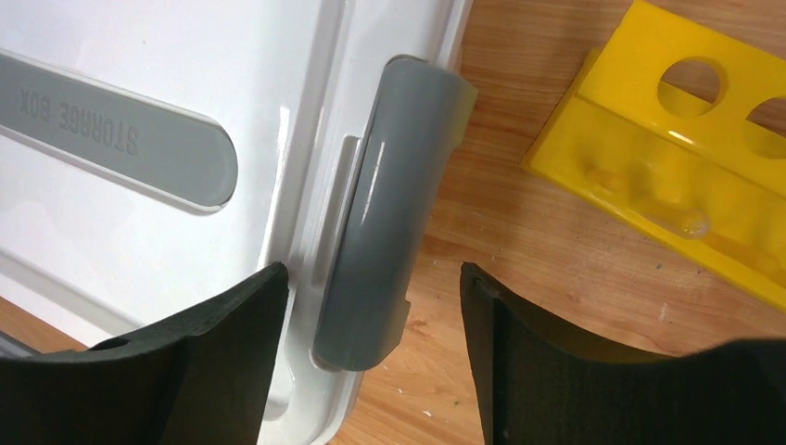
side shift to align with the white lid seen at <116, 257>: Left: 112 mm.
end effector to the white lid seen at <116, 257> axial: 16 mm.
